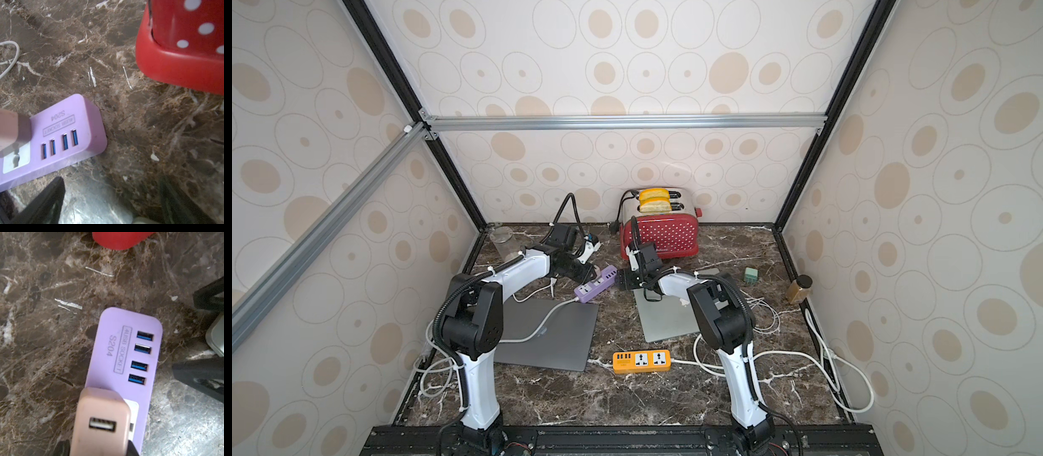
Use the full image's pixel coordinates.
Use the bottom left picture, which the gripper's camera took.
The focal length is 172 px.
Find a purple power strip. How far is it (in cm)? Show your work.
Position in the image: (98, 364)
Edge pixels: (87, 373), (152, 384)
Apparent size = √((152 - 87)² + (384 - 373)²) = 66 px
Physical size ≈ 4.9 cm
Distance from the camera = focal length · physical size / apparent size = 172 · 4.9 / 66 = 12.8 cm
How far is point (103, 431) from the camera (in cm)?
7.9
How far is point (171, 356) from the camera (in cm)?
16.5
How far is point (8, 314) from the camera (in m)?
0.153
